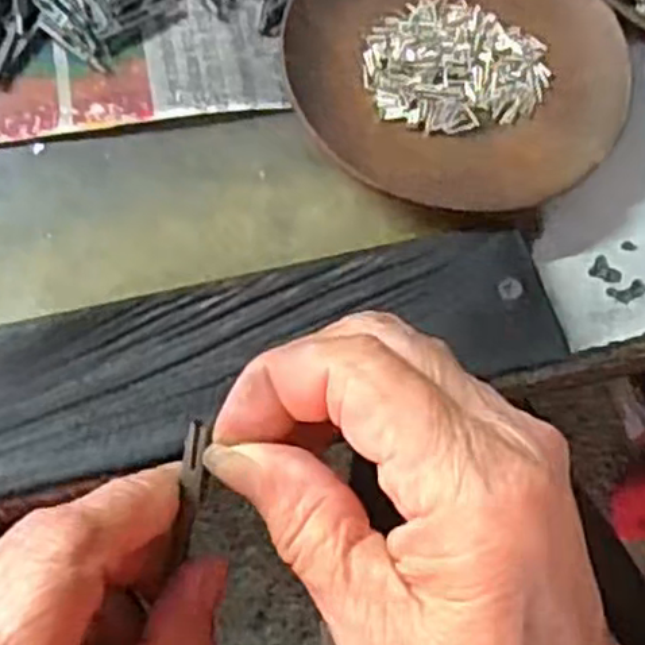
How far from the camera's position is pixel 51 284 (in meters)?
0.286

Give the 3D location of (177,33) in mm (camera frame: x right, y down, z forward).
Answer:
(-52, -103, 320)

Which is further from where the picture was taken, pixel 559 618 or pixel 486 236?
pixel 486 236

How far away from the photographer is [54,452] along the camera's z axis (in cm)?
25.7

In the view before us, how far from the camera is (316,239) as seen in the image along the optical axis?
29.3 cm

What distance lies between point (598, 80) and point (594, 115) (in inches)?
0.57

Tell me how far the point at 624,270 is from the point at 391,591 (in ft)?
0.513

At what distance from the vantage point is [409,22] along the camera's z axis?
1.031ft

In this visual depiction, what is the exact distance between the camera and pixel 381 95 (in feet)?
0.999

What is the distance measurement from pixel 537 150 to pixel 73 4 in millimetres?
169

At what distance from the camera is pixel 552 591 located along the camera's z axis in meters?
0.177

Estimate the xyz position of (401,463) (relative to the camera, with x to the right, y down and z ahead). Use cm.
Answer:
(1.5, 2.8, 17.7)

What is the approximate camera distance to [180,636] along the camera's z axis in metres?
0.202

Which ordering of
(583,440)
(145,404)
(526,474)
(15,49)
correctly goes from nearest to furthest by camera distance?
(526,474), (145,404), (15,49), (583,440)

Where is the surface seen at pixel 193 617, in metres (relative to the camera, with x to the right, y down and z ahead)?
(-0.030, 0.068, 0.206)

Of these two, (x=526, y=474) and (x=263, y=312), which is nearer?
(x=526, y=474)

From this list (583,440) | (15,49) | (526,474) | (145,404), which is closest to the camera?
(526,474)

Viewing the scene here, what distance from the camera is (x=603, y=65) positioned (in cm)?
30.9

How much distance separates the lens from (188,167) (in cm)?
30.4

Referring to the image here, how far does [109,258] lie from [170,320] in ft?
0.113

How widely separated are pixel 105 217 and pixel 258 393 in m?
0.124

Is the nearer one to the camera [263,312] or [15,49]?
[263,312]

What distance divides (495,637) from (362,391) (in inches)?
2.12
